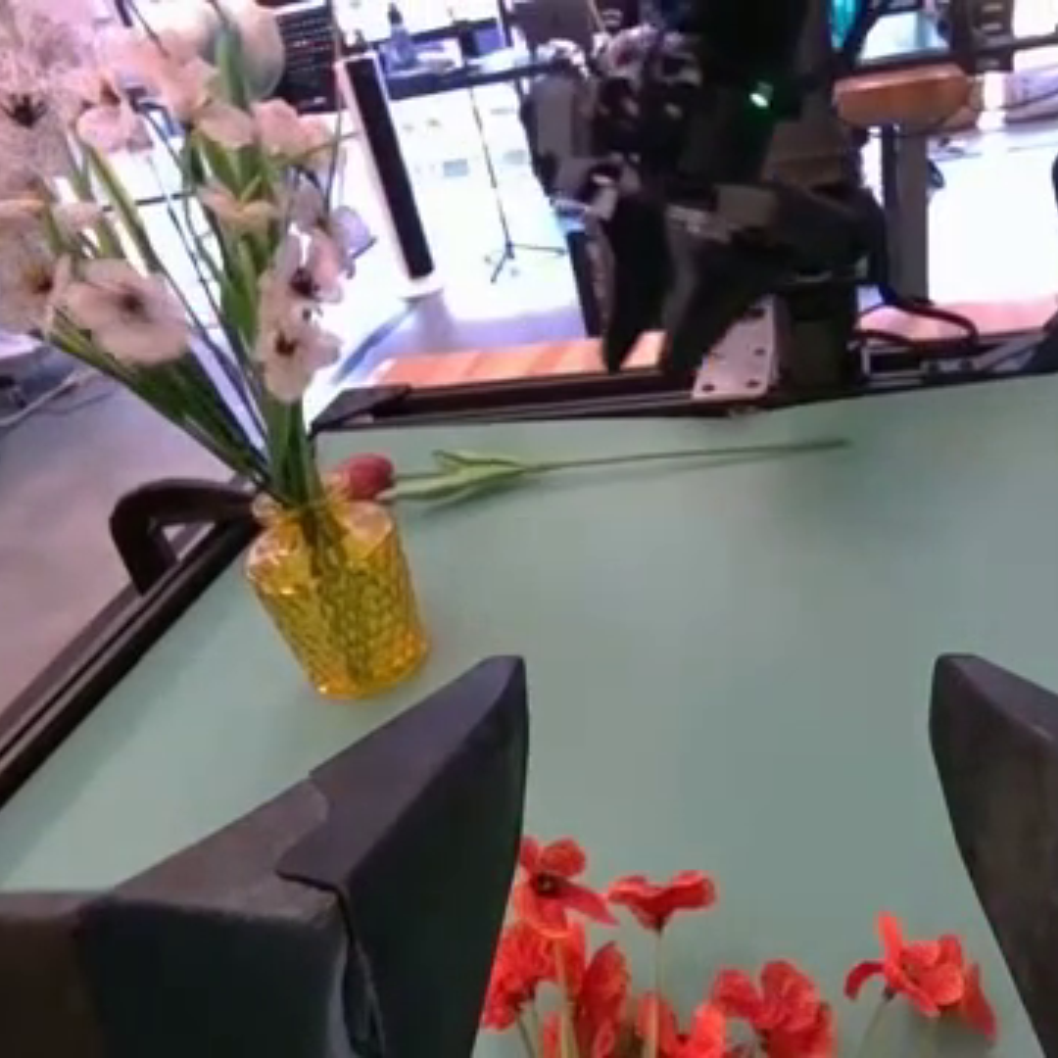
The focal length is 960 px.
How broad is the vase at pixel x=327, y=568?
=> Somewhere near 68 millimetres.
